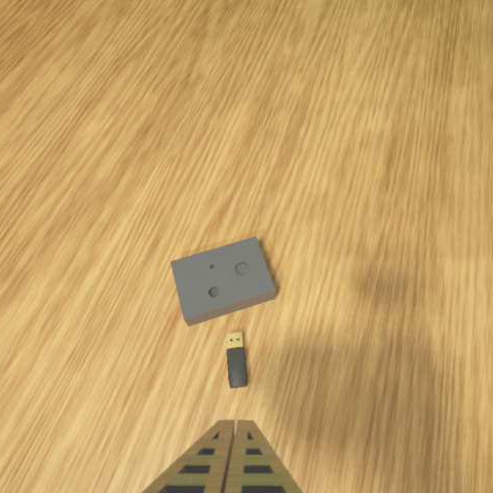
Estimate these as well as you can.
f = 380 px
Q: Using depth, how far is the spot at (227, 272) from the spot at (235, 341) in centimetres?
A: around 5.4 cm
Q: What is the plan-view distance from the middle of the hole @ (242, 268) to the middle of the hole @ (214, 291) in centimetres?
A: around 2.9 cm
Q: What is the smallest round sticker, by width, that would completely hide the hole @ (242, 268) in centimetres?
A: around 1.1 cm
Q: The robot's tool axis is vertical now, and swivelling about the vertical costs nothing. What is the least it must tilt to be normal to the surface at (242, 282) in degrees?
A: around 0 degrees
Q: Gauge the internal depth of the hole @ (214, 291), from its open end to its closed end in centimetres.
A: around 0.5 cm
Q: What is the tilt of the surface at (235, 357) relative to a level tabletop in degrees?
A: around 1 degree
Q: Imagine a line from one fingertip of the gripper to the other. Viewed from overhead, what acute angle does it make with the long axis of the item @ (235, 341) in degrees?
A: around 83 degrees
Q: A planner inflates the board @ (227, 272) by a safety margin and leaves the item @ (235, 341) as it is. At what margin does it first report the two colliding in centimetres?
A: around 1.7 cm
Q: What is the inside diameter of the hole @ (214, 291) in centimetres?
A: around 0.9 cm
